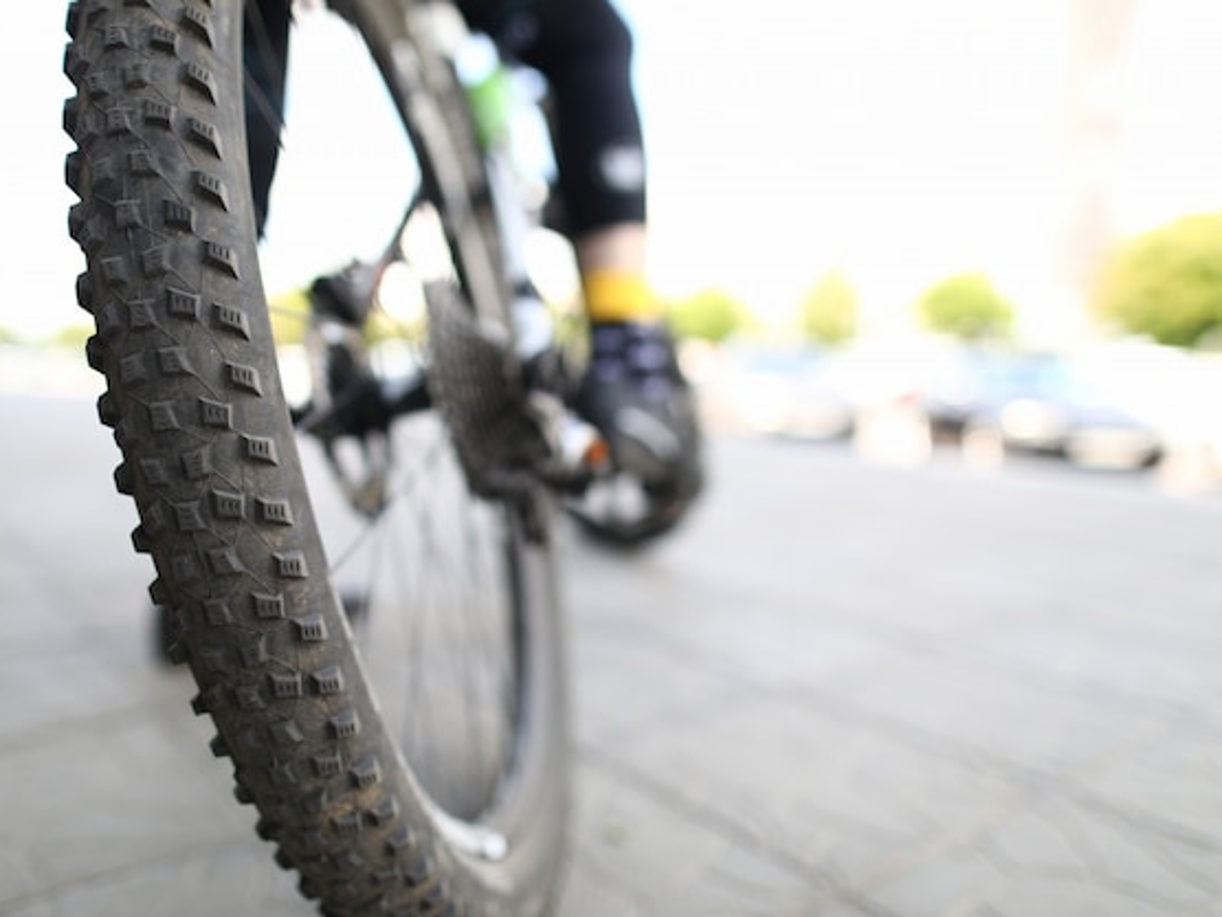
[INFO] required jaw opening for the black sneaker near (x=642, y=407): 0.1 m
